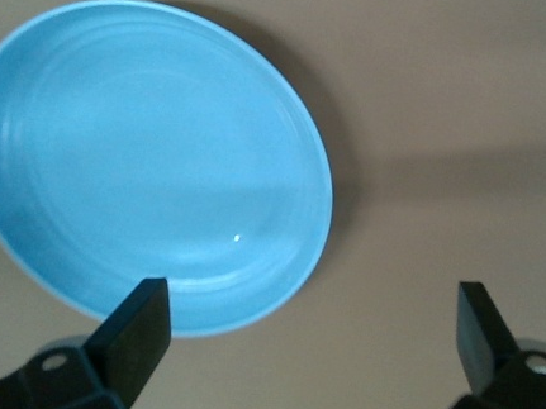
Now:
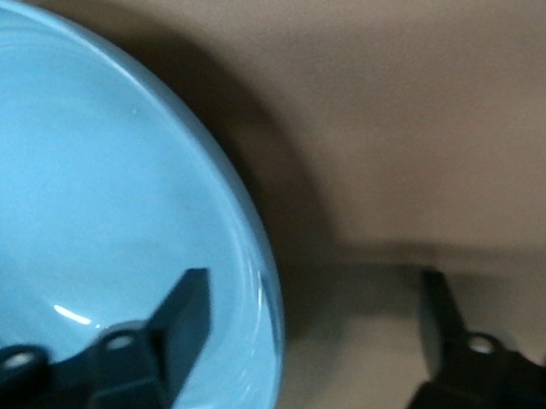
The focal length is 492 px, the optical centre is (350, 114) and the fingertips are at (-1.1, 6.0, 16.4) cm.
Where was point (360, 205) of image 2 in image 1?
[372, 132]
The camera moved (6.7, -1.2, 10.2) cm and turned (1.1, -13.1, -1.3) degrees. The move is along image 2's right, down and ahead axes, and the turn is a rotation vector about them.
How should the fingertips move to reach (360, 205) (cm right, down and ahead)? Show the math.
In image 1: (372, 132)
Lens distortion: small
Without the rotation = (372, 132) rotated by (-1.1, 13.1, 1.3) degrees = (487, 144)
Disparity in x = 487 − 360 = 127 px
Pixels from centre = 487 − 350 = 137 px
Depth = (focal length × move right − pixels from centre × move ahead) ÷ disparity = (492 × 6.7 − 137 × 10.2) ÷ 127 = (3296.4 − 1397.4) ÷ 127 = 1899 ÷ 127 = 15.0 cm
Right of the camera = (x − centre x) × depth ÷ focal length = (360 − 350) × 15.0 ÷ 492 = 0.3 cm
Down from the camera = (y − centre y) × depth ÷ focal length = (205 − 114) × 15.0 ÷ 492 = 2.8 cm
From the fingertips = (right, down, depth) − fingertips = (0.3, 2.8, 15.0) − (-1.1, 6.0, 16.4) = (1.4, -3.2, -1.4) cm
Would closing now pinch that exact spot? no
